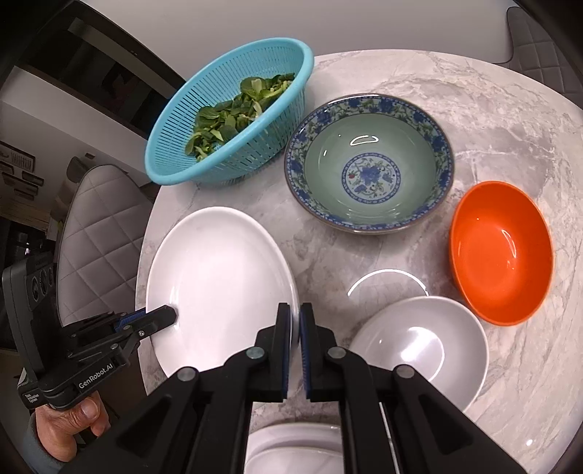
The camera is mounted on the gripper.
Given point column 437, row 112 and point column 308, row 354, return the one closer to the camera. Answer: point column 308, row 354
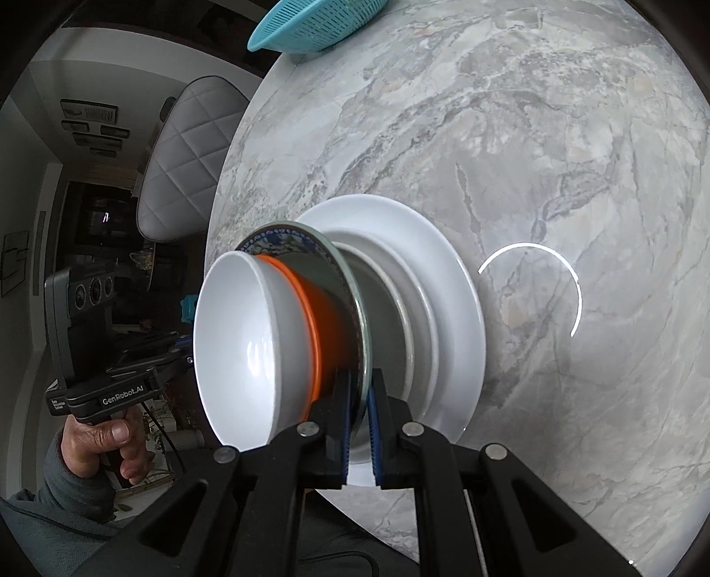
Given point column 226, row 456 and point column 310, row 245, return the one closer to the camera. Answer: point column 226, row 456
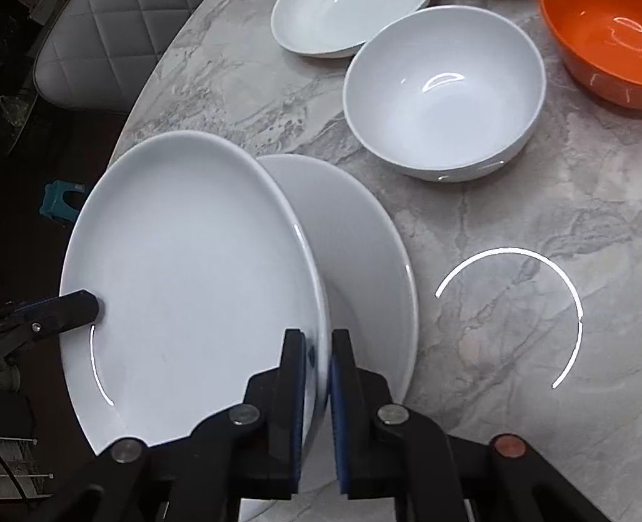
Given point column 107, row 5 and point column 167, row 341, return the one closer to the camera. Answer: point column 167, row 341
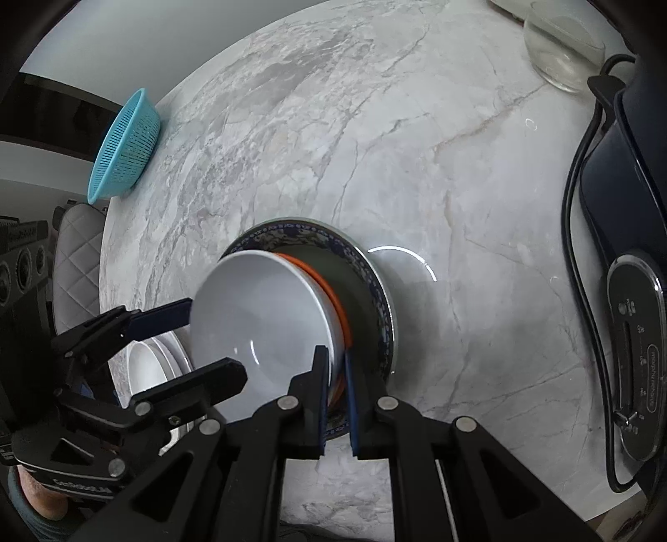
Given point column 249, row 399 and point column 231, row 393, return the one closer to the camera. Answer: point column 231, row 393
